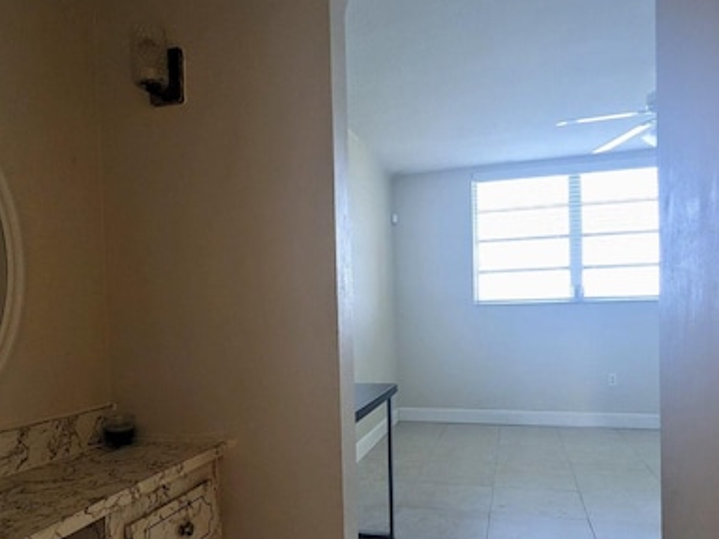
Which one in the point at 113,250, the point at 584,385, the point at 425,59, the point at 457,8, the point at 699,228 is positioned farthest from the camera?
the point at 584,385

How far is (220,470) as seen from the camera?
141 centimetres

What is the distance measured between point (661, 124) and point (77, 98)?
158cm

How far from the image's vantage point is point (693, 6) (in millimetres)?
1084

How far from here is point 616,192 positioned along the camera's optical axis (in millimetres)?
5049

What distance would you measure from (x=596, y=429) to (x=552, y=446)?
82 cm

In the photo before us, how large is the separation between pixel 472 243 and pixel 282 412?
13.8 ft

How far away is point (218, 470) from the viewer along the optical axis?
1.41m

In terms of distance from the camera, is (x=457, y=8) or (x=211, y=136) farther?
(x=457, y=8)

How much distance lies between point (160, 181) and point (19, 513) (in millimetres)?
958

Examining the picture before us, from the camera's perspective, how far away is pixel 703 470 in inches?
40.0

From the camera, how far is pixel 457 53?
2.91m

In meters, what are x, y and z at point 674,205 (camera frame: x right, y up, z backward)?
(0.69, 0.13, -1.20)

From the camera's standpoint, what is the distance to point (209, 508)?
4.38 ft

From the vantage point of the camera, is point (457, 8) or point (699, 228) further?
point (457, 8)

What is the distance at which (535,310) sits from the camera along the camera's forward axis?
203 inches

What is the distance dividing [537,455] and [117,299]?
3.53 m

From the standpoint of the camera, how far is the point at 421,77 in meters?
3.19

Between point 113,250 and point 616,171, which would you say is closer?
point 113,250

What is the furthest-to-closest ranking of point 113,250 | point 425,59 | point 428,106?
1. point 428,106
2. point 425,59
3. point 113,250

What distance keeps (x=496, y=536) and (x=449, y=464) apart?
4.17 ft

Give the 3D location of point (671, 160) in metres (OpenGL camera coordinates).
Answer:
(0.70, 0.24, -1.24)

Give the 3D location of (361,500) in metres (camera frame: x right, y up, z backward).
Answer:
(0.01, -1.47, -3.09)
